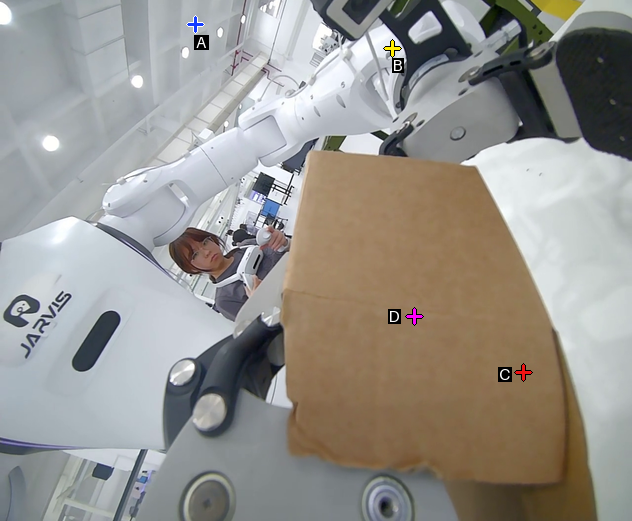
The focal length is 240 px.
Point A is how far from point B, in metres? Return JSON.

{"result_m": 6.41}

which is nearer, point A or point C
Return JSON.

{"result": "point C"}

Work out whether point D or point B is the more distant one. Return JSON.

{"result": "point B"}

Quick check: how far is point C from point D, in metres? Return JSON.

{"result_m": 0.03}

